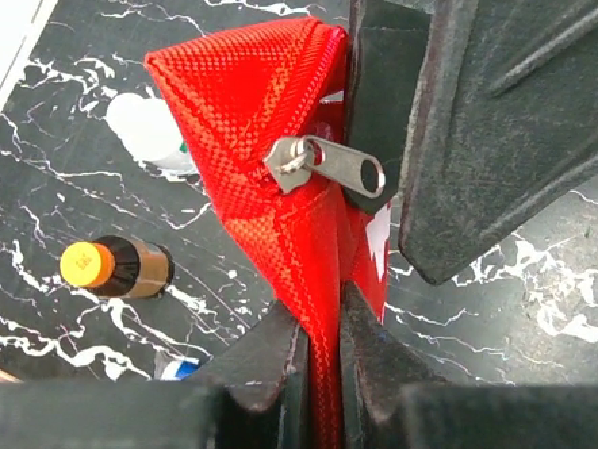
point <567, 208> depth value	39.5 centimetres
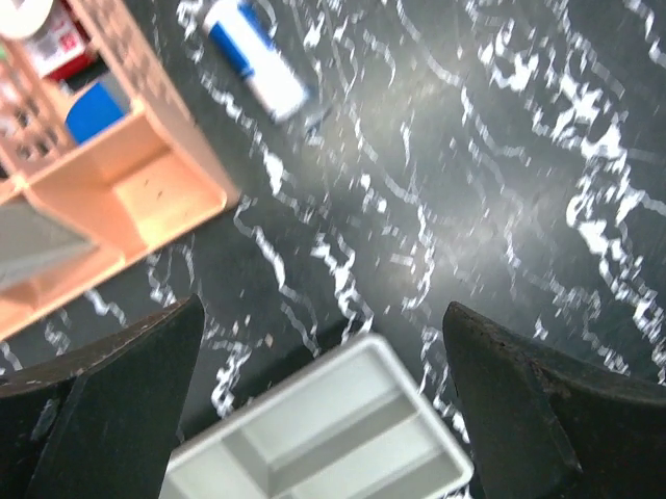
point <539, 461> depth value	8.0 centimetres
